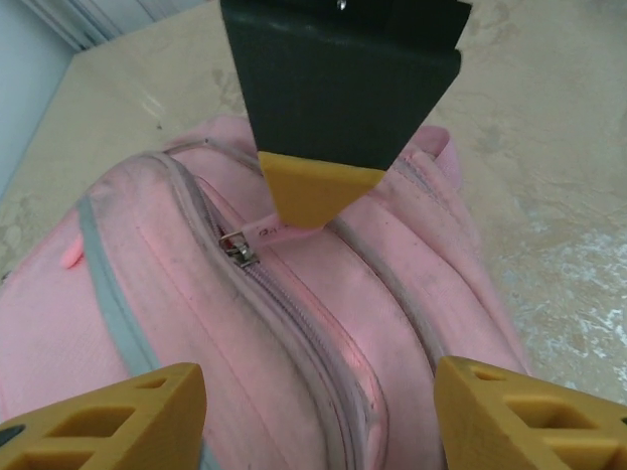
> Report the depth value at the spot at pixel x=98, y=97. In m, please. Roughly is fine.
0.53 m.
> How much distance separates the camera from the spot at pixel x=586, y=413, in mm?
65 mm.
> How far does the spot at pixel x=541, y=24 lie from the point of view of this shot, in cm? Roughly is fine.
30 cm.
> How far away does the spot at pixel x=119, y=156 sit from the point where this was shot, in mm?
445 mm.
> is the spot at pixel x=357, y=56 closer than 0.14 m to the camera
Yes.
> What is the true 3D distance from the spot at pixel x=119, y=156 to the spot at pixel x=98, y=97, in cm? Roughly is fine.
15 cm.
